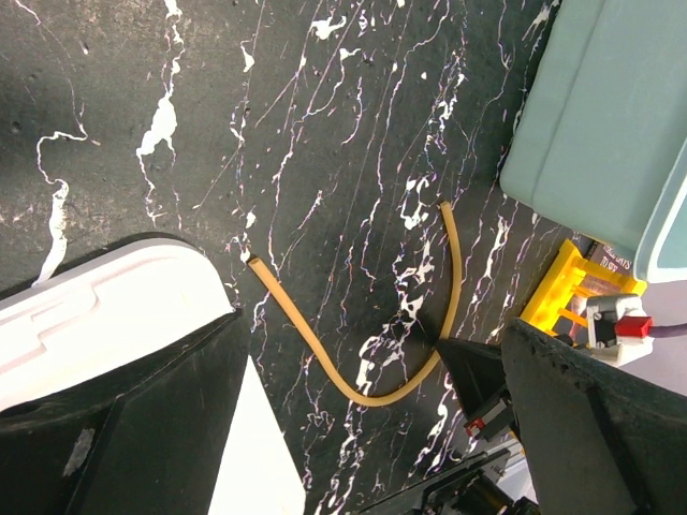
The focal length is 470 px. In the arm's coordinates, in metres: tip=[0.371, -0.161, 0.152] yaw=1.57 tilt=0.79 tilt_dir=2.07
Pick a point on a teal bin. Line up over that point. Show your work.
Teal bin: pixel (673, 77)
Going straight down, the gripper lands at: (201, 196)
Offset right in the image ~ 0.264 m
Offset up in the image ~ 0.046 m
Image right, in the arm's axes = (cos(yaw), sin(yaw)) = (cos(1.57), sin(1.57)) = (0.001, 1.000)
Image up, in the arm's axes = (-sin(yaw), cos(yaw)) = (-1.000, 0.001)
Move = offset right * image right + offset up * image up = 0.264 * (0.001, 1.000) + 0.046 * (-1.000, 0.001) = (-0.046, 0.264) m
New position = tip + move = (0.371, -0.161) + (-0.046, 0.264) = (0.325, 0.103) m
Length of the move = sqrt((-0.046)**2 + 0.264**2) = 0.268 m
Lined up to begin with (within 0.02 m)? 0.268 >= 0.02, so no
